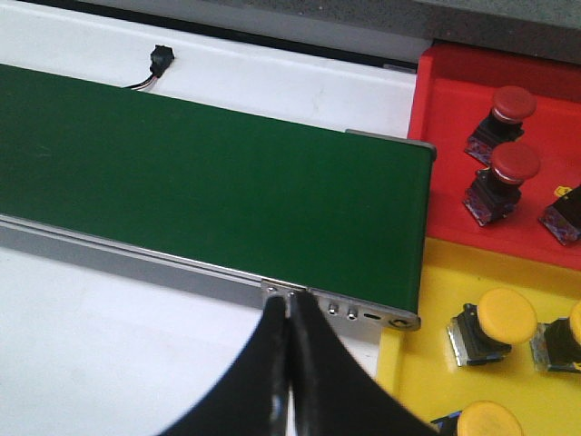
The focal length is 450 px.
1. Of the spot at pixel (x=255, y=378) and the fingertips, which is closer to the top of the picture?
the fingertips
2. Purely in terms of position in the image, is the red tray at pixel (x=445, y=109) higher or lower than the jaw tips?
higher
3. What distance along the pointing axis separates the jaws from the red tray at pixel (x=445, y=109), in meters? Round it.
0.41
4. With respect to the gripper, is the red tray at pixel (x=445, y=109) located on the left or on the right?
right
